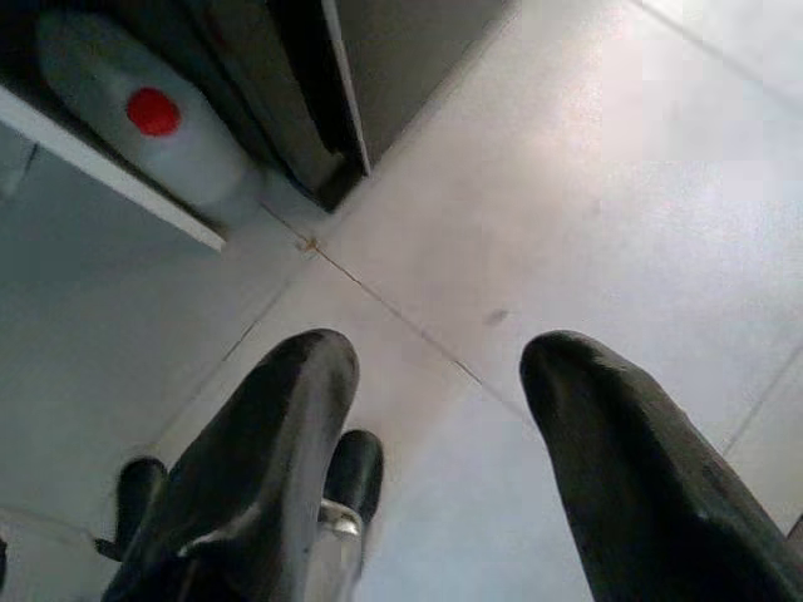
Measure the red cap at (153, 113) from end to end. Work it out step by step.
Physical size ≈ 4.1 cm
Opposite edges: (139, 128), (169, 98)
Size in the image = √((169 − 139)² + (128 − 98)²) = 42 px
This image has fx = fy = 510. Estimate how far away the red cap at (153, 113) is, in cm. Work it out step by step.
Distance = focal length × physical size / size in the image = 510 × 4.1 / 42 = 49.8 cm
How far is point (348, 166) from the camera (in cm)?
65.7
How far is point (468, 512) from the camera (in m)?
0.64
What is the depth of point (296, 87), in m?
0.45
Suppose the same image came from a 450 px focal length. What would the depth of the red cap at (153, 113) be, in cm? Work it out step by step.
Distance = focal length × physical size / size in the image = 450 × 4.1 / 42 = 43.9 cm
